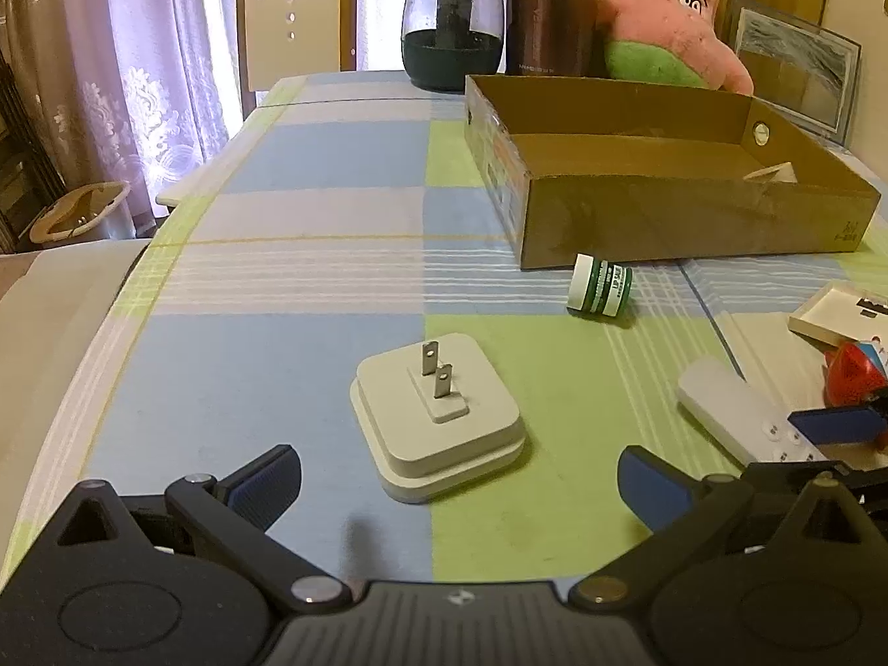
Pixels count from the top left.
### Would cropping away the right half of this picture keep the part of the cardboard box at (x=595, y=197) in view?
no

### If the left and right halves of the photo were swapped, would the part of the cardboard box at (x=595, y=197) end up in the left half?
yes

